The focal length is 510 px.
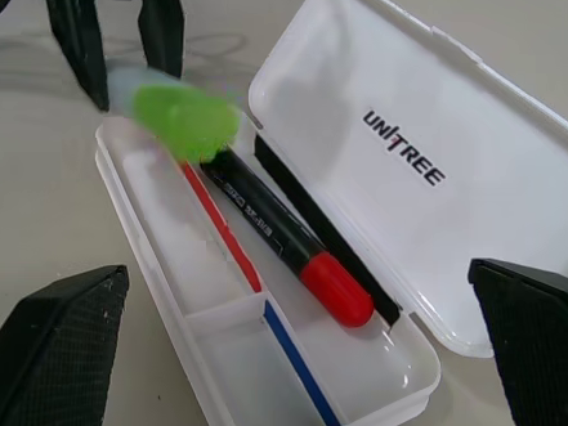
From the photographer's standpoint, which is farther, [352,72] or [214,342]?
[352,72]

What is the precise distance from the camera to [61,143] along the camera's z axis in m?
0.28

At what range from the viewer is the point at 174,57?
271 mm

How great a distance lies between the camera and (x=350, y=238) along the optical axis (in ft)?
0.77

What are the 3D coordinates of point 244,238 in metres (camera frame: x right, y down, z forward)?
(-0.020, 0.013, 0.248)

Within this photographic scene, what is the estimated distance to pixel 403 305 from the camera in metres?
0.21

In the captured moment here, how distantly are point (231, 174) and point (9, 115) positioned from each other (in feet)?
0.47

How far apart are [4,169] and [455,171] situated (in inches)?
8.59

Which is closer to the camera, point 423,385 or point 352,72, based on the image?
point 423,385

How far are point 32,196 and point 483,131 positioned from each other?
207 millimetres

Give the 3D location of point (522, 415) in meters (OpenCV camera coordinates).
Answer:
(0.039, 0.033, 0.082)

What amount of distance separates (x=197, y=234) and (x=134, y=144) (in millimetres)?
71

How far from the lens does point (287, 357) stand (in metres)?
0.20

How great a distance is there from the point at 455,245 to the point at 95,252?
154mm

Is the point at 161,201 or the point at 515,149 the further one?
the point at 161,201

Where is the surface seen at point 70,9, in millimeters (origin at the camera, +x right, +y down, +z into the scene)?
(-90, -86, 213)

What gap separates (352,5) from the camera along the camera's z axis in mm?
260

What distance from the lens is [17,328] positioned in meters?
0.07

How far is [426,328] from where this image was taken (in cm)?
21.8

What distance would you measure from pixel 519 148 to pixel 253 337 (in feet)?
0.41

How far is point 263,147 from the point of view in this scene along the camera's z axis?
0.918 feet
